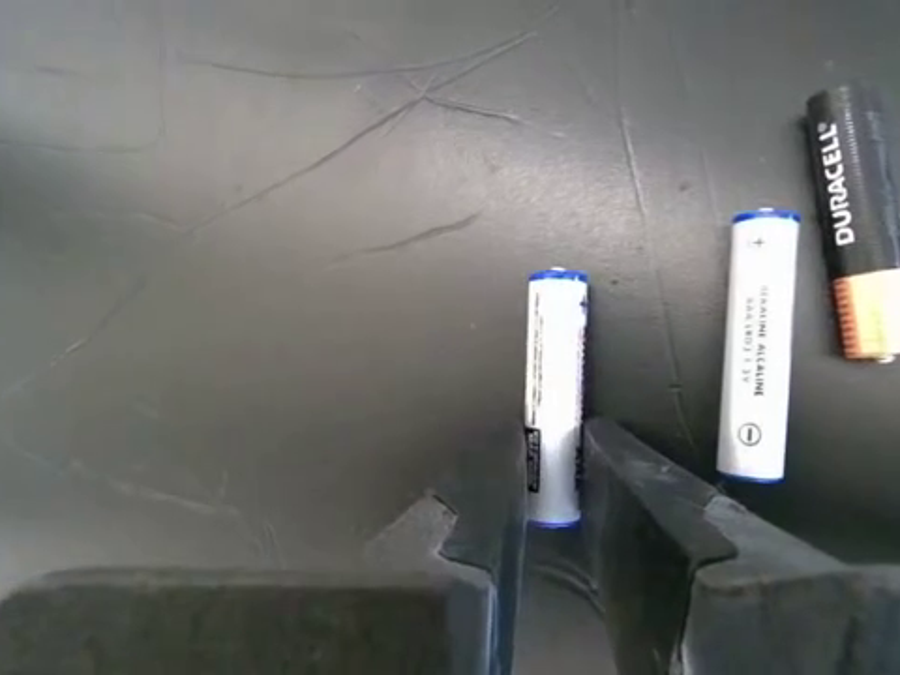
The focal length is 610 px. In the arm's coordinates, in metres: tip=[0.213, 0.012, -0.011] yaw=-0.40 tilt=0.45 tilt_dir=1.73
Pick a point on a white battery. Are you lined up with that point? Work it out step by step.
White battery: at (555, 392)
Going straight down, the gripper lands at: (555, 444)
Gap right in the picture ~ 0.001 m
Gap up in the picture ~ 0.010 m
Picture right, in the arm's axes = (cos(yaw), sin(yaw)) = (cos(-0.40), sin(-0.40)) = (0.921, -0.389)
Picture up, in the arm's axes = (-sin(yaw), cos(yaw)) = (0.389, 0.921)
Move = gap right * picture right + gap up * picture up = 0.001 * (0.921, -0.389) + 0.010 * (0.389, 0.921) = (0.005, 0.009) m
Target = tip + move = (0.213, 0.012) + (0.005, 0.009) = (0.218, 0.021) m
Length of the move = sqrt(0.005**2 + 0.009**2) = 0.010 m
Lined up (within 0.02 m)? 0.010 < 0.02, so yes
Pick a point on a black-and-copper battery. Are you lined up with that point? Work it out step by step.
Black-and-copper battery: at (863, 214)
Going straight down, the gripper lands at: (555, 444)
Gap right in the picture ~ 0.050 m
Gap up in the picture ~ 0.038 m
Picture right, in the arm's axes = (cos(yaw), sin(yaw)) = (cos(-0.40), sin(-0.40)) = (0.921, -0.389)
Picture up, in the arm's axes = (-sin(yaw), cos(yaw)) = (0.389, 0.921)
Move = gap right * picture right + gap up * picture up = 0.050 * (0.921, -0.389) + 0.038 * (0.389, 0.921) = (0.061, 0.016) m
Target = tip + move = (0.213, 0.012) + (0.061, 0.016) = (0.274, 0.028) m
Length of the move = sqrt(0.061**2 + 0.016**2) = 0.063 m
Lined up (within 0.02 m)? 0.063 >= 0.02, so no
